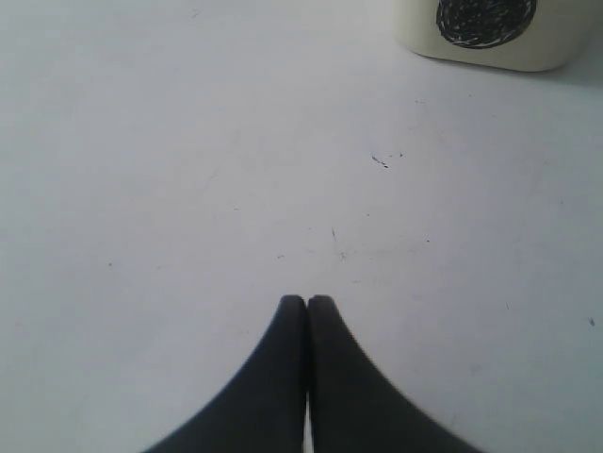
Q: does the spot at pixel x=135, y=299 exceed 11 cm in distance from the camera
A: yes
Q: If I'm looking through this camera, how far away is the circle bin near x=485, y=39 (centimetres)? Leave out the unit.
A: 36.2
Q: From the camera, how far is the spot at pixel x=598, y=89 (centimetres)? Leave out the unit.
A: 37.3
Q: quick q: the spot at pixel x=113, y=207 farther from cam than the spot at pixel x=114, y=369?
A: yes
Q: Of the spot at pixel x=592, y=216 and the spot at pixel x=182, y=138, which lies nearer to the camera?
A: spot at pixel x=592, y=216
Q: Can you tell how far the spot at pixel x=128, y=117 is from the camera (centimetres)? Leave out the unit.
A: 34.2
